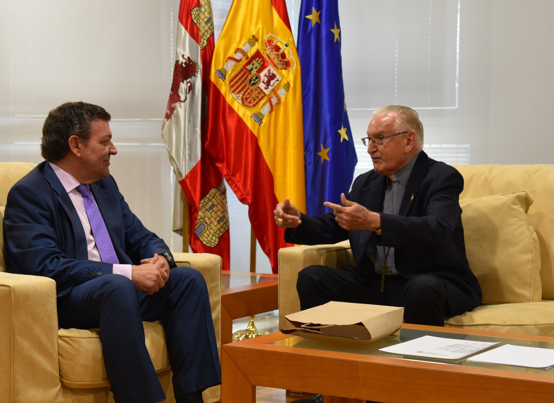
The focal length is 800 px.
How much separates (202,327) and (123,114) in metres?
2.25

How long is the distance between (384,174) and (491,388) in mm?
1355

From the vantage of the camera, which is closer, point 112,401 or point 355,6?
point 112,401

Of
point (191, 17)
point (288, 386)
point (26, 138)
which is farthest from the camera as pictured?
point (26, 138)

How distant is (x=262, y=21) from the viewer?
389 cm

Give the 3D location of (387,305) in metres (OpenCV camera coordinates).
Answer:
(0.39, 0.36, 2.79)

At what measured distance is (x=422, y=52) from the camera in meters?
4.03

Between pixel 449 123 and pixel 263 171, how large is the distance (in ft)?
3.10

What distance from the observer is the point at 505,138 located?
3.81m

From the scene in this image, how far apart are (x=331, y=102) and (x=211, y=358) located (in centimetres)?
177

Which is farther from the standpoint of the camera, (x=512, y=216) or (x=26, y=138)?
(x=26, y=138)

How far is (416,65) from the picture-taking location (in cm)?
405

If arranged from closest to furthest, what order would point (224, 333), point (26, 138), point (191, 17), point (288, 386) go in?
point (288, 386), point (224, 333), point (191, 17), point (26, 138)

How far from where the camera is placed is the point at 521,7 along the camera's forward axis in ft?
12.3

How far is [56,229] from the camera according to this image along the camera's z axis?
7.89 feet

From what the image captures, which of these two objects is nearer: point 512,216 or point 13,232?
point 13,232

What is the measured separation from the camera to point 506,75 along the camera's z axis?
12.5ft

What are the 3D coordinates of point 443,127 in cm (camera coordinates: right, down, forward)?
(82, -36, 396)

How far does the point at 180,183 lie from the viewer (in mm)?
3866

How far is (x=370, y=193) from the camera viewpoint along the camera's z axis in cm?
289

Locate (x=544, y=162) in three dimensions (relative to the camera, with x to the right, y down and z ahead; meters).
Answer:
(1.24, -0.18, 3.72)

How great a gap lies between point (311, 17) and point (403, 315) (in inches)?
85.2

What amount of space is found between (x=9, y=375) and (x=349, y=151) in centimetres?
221
